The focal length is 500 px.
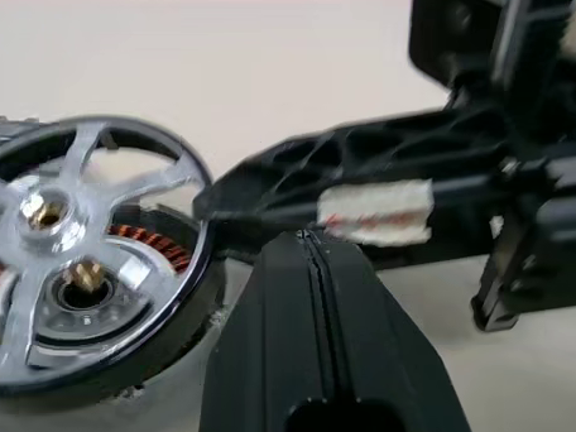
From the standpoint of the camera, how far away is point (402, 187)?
0.110 m

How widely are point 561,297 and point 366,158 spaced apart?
0.055 meters

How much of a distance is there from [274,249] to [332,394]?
0.033 m

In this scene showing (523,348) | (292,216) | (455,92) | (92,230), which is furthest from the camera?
(523,348)

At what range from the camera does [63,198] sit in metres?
0.148

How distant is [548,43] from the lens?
10.8 centimetres

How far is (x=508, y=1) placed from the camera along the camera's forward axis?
10.7 cm

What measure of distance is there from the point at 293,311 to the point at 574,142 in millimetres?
78

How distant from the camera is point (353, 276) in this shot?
0.077m

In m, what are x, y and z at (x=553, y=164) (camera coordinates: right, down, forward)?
(0.055, -0.011, 0.105)

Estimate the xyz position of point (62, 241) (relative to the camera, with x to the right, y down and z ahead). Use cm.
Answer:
(-6.9, 0.8, 14.8)

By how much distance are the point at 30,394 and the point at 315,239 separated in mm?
80

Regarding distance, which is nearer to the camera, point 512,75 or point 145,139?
point 512,75

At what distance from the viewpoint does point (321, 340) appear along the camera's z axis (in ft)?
0.220

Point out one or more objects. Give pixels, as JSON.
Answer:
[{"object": "spoked rotor", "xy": [48, 231]}]

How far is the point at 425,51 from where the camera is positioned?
16.3cm

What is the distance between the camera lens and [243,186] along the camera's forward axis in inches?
4.73

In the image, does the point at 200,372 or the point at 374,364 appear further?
the point at 200,372
